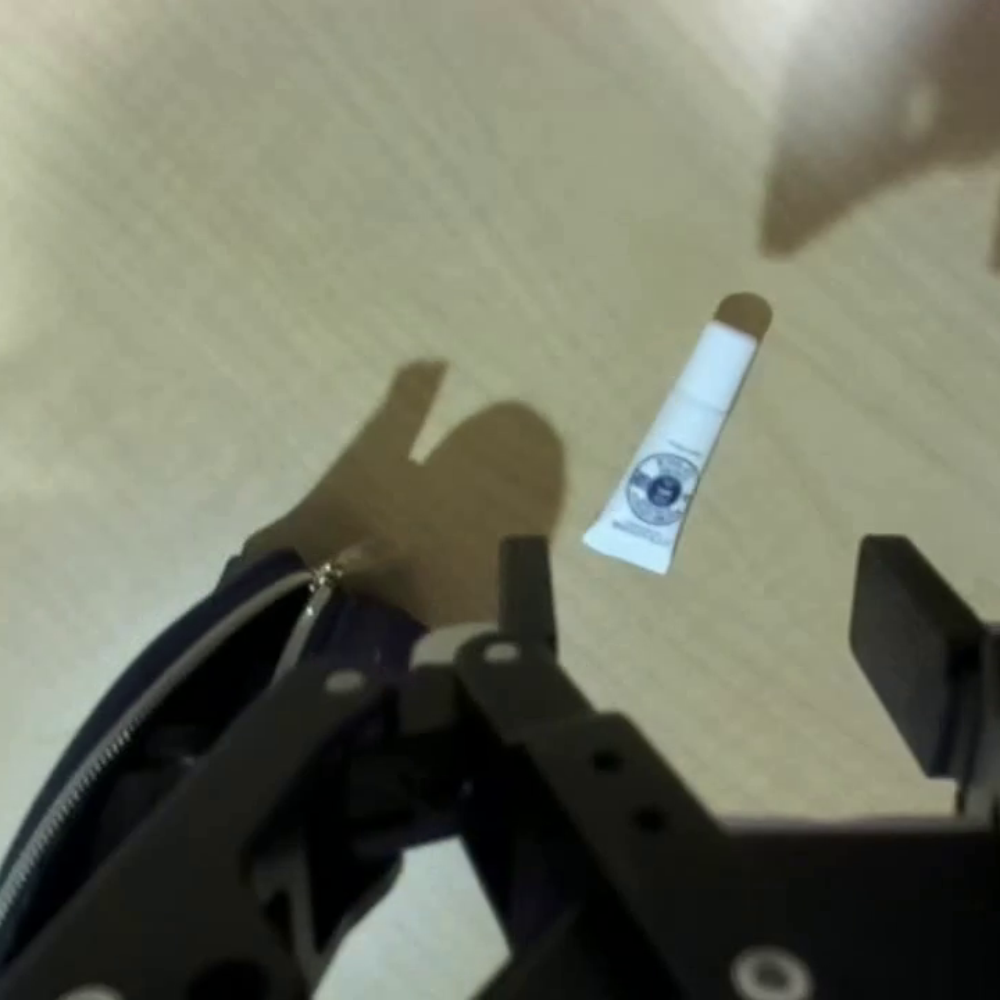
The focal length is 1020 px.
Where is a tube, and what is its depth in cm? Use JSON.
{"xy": [682, 449], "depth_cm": 27.6}
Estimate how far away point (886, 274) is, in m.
0.26
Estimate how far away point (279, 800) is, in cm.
9.7
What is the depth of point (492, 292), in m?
0.27
